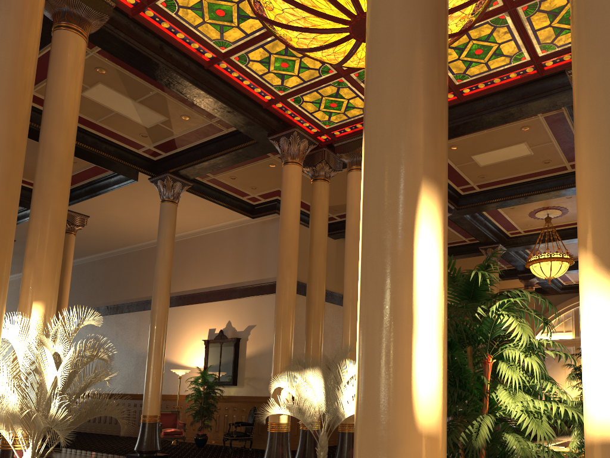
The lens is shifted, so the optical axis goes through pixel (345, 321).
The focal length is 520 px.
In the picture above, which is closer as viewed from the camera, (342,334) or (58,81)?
(58,81)

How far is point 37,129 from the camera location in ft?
29.9

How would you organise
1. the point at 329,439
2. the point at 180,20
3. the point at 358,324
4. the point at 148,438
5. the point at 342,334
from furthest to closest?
the point at 329,439
the point at 148,438
the point at 342,334
the point at 180,20
the point at 358,324

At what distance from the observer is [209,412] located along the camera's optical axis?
43.4 ft

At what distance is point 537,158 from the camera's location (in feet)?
34.5

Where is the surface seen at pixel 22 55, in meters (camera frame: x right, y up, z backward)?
(-2.86, 2.33, -4.53)

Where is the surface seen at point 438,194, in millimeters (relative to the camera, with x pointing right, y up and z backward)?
(351, 489, -1991)

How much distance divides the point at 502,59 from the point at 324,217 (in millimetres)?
3854

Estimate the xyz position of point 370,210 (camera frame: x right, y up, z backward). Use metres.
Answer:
(0.09, 0.43, -2.00)

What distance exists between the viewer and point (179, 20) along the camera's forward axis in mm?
6785

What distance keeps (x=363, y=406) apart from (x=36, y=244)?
494cm

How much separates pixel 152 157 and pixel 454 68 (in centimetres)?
642

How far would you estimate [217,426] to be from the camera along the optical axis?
14.2 metres

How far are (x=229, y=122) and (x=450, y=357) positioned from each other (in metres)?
7.83

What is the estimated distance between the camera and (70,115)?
5.71m

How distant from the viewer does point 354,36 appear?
20.1 feet

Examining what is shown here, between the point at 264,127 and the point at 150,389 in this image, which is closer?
the point at 264,127

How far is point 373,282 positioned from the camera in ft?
6.38

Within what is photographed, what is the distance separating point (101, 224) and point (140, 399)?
17.9ft

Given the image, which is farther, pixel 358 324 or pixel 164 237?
pixel 164 237

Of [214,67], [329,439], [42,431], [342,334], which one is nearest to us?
[42,431]

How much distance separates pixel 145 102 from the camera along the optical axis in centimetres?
874

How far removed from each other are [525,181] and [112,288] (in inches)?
545
